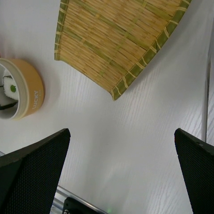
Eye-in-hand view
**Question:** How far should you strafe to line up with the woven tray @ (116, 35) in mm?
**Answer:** 8 millimeters left

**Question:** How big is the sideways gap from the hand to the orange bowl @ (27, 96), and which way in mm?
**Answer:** 167 millimeters left

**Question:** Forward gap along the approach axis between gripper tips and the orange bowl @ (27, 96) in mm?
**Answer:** 132 millimeters

